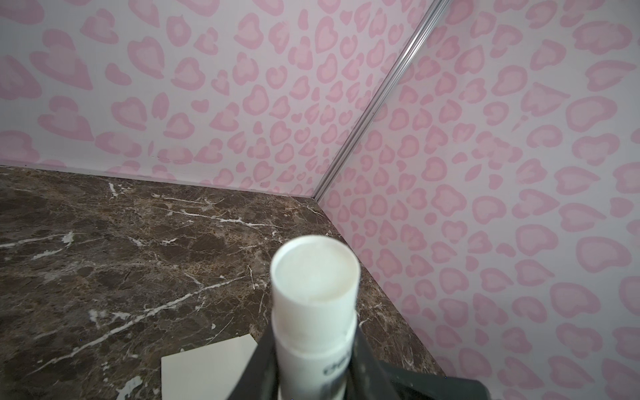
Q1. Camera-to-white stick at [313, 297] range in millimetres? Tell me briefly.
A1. About 54 millimetres from the camera.

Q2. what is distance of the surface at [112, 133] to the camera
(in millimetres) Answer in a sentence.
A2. I'd estimate 453 millimetres.

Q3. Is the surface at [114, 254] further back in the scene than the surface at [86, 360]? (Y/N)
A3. Y

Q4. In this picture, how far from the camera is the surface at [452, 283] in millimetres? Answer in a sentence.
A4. That's 629 millimetres.

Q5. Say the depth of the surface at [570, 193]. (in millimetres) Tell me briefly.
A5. Close to 496 millimetres.

